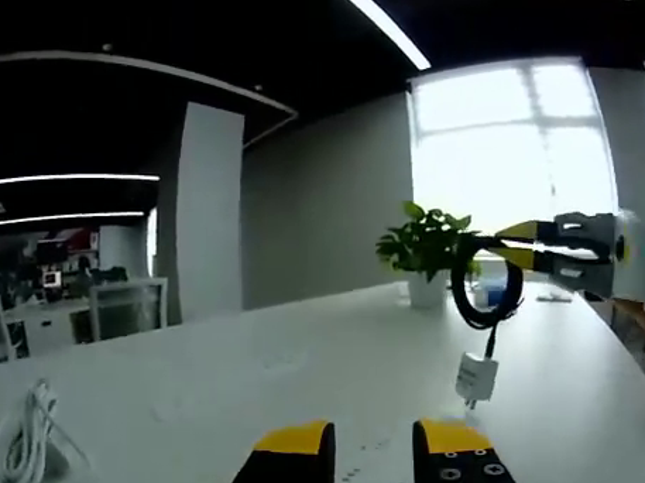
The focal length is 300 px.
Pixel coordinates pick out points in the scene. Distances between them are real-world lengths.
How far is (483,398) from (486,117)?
244.7 centimetres

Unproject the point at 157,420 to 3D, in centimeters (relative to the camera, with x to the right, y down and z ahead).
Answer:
(-22.0, 20.9, 28.5)

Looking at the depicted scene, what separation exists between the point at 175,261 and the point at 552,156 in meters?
3.42

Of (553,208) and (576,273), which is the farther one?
(553,208)

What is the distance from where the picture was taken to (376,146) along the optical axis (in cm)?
268.4

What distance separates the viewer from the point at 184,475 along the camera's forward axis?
189 mm

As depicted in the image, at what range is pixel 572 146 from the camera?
1.58 metres

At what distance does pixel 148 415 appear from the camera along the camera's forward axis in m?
0.29

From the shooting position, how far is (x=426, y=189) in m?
2.41

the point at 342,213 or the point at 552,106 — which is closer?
the point at 552,106

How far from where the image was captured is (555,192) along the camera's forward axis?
1.70 m

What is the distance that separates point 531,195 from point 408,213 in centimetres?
148.3

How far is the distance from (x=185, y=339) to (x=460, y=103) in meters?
2.58

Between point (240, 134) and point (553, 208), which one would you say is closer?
point (553, 208)

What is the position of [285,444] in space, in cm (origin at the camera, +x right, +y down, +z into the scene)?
(-1.4, 6.4, 8.0)

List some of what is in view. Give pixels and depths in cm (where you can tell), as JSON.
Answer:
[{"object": "white charger", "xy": [476, 379], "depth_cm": 25.8}, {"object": "potted plant", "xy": [428, 247], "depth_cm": 91.4}, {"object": "black coiled cable", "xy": [480, 300]}, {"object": "counter", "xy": [240, 382], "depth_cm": 41.7}, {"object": "bundled white cord", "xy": [31, 445]}]

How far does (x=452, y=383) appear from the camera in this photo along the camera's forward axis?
0.35 meters

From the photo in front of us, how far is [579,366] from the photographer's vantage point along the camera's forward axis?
1.011 ft
